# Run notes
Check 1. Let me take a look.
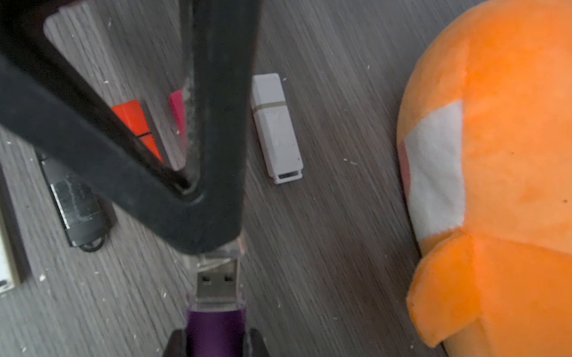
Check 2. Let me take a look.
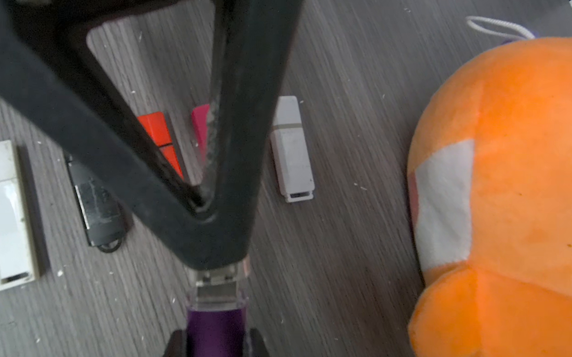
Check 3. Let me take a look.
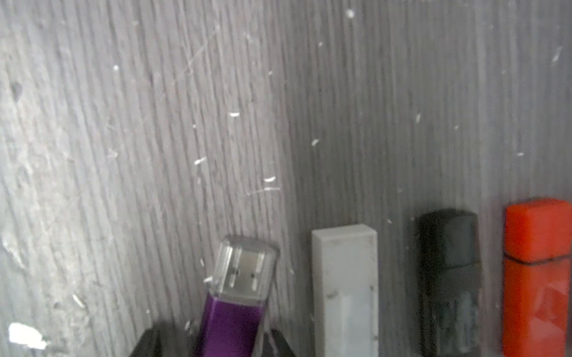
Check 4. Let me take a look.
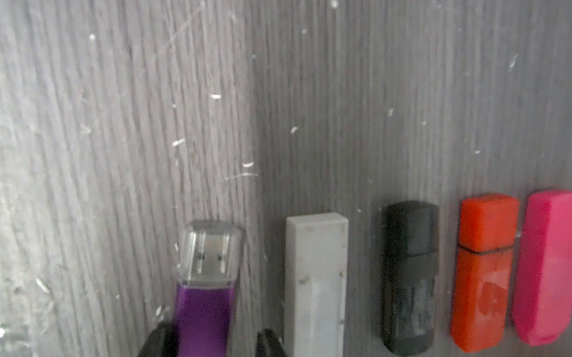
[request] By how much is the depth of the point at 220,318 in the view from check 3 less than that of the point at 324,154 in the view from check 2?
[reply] 10.1 centimetres
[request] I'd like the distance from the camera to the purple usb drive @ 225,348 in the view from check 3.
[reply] approx. 9.1 centimetres
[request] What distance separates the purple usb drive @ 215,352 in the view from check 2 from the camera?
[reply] approx. 8.7 centimetres
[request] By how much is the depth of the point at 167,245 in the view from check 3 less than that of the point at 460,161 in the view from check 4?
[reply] 3.6 centimetres
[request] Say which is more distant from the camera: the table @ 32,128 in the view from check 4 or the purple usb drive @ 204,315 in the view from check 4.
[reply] the purple usb drive
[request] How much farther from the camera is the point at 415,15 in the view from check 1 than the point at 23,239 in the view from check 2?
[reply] 13.9 centimetres
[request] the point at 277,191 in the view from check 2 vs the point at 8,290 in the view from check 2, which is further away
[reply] the point at 277,191 in the view from check 2
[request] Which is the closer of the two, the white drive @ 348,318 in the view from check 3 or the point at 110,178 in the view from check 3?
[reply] the point at 110,178 in the view from check 3
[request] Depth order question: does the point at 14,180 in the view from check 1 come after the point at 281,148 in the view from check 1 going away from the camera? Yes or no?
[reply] no
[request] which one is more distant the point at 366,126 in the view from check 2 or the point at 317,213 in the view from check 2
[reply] the point at 366,126 in the view from check 2
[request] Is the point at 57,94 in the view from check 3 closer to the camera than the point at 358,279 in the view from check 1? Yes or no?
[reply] yes
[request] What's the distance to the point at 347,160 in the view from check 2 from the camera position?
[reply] approx. 19.7 centimetres
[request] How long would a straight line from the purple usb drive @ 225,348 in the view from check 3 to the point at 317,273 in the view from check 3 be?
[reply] approx. 3.4 centimetres
